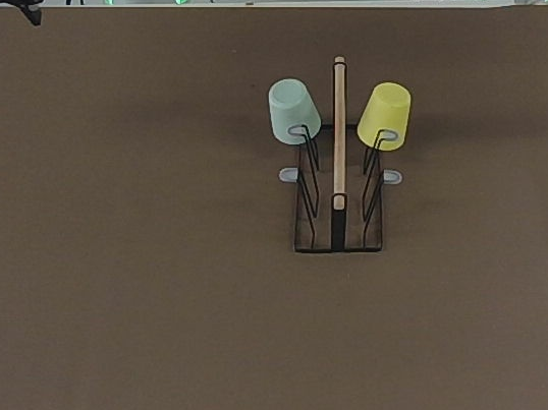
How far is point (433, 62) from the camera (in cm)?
117.1
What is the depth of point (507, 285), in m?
0.920
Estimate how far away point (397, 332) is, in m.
0.877
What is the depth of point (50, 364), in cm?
84.2
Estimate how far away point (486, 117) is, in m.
1.099
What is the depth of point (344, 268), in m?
0.929
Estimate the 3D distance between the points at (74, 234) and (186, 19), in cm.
47.1
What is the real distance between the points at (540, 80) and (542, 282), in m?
0.388
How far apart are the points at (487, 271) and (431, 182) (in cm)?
16.6
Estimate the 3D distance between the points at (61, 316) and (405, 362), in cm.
48.5
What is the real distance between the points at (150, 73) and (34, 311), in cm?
45.0
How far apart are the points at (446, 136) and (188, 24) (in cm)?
54.0
